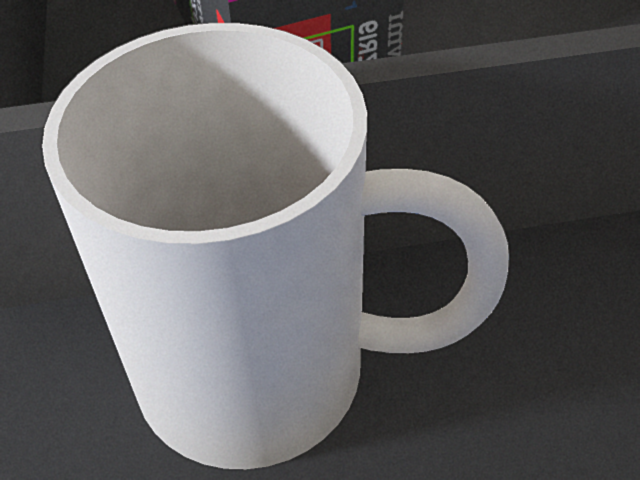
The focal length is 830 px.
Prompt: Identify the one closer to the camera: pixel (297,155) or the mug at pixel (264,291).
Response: The mug at pixel (264,291).

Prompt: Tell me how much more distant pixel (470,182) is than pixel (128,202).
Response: 4.3 cm.

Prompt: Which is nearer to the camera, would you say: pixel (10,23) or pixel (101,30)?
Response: Pixel (10,23).

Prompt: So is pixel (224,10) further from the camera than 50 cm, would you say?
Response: No.

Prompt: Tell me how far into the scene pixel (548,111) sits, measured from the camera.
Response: 25.1 cm.

